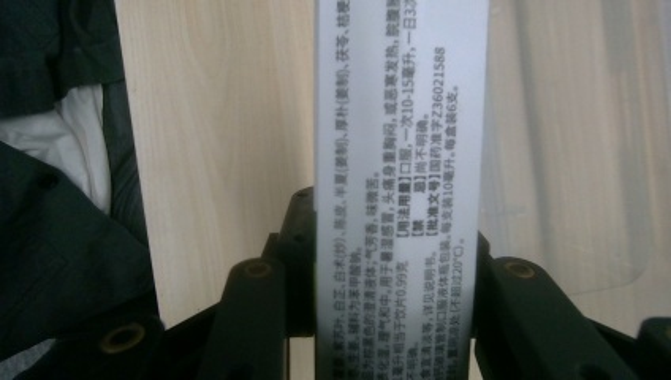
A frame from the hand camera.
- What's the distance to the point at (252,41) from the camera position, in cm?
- About 25.8 centimetres
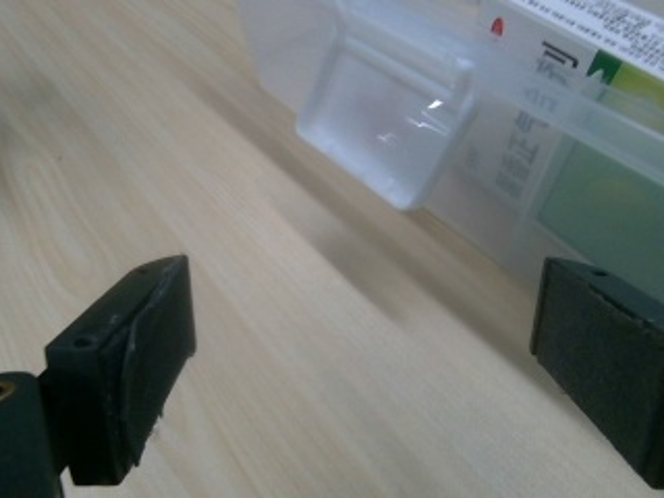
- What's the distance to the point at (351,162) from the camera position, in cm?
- About 18.1 centimetres
